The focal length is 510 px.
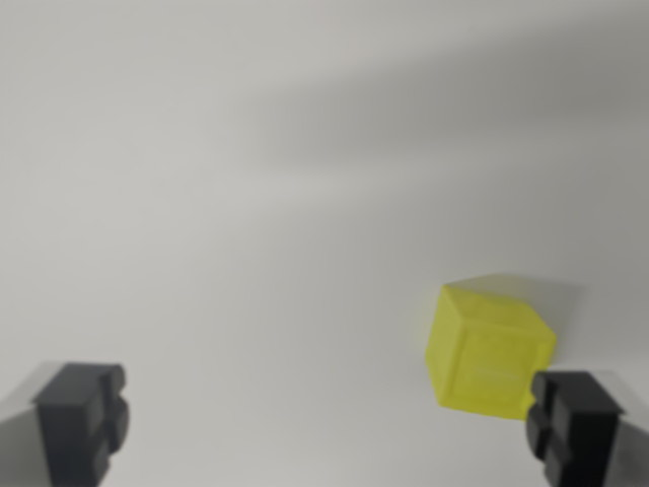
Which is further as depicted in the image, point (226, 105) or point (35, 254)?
point (35, 254)

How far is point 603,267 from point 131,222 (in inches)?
11.81

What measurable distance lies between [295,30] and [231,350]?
20.7 centimetres

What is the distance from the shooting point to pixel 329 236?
12.83 inches

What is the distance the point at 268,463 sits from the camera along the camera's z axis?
37.3 centimetres

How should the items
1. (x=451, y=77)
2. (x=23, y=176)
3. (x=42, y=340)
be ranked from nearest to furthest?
(x=451, y=77) → (x=23, y=176) → (x=42, y=340)

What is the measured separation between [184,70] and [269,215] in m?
0.098

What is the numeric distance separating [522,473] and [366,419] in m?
0.120

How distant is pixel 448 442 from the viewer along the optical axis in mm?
365

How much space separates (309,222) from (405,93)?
9.6cm

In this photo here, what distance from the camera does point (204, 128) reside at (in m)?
0.309

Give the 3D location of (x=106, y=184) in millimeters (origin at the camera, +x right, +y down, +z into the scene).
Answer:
(-140, -38, 320)

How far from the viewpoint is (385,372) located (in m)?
0.351

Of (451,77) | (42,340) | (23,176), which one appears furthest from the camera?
(42,340)

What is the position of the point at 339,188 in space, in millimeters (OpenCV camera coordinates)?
(4, -35, 317)

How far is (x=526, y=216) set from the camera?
1.047ft

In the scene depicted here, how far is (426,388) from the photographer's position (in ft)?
1.160

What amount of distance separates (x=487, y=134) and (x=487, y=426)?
0.657 feet

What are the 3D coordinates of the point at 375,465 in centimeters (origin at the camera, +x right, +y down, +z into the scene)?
(3.1, 15.8, 37.1)

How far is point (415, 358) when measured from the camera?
1.141 ft

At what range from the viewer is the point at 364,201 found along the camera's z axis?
319 millimetres

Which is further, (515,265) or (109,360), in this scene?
(109,360)

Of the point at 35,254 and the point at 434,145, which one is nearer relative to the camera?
the point at 434,145
